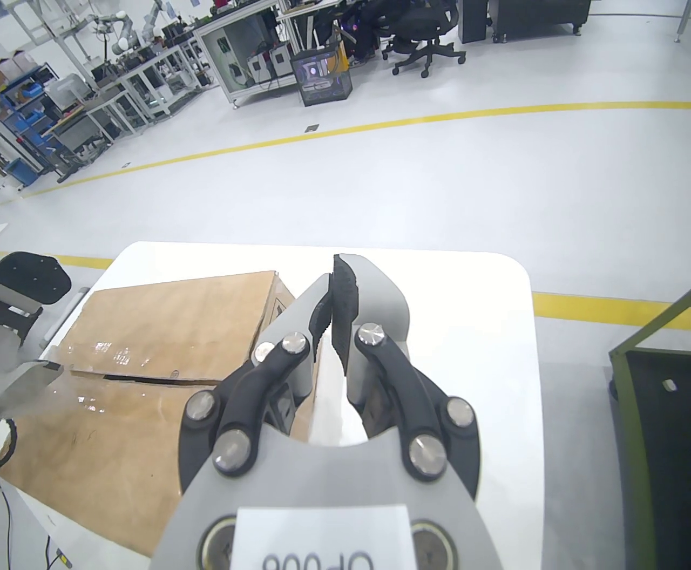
the spot at (219, 43) vs the spot at (292, 24) nearer - The spot at (292, 24).
farther from viewpoint the spot at (355, 399) vs the spot at (235, 35) - The spot at (235, 35).
viewer distance to the spot at (246, 74) - 3.00 meters.
